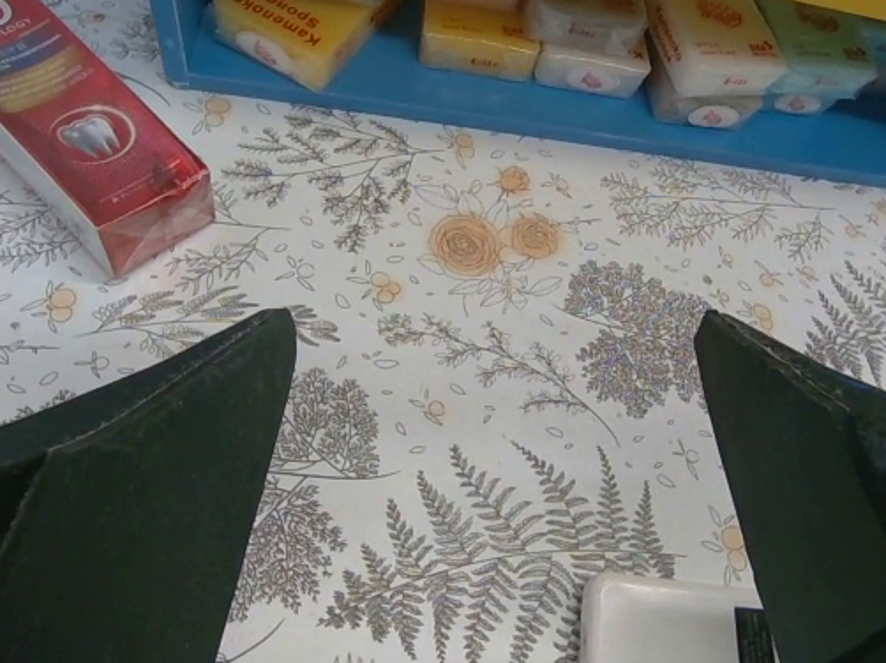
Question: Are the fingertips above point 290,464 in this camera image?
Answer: yes

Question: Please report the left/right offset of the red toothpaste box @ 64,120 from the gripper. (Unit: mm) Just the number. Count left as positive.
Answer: 197

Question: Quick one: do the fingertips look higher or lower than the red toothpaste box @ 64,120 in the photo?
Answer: lower

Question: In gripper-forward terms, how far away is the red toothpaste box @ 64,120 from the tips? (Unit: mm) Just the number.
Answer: 157

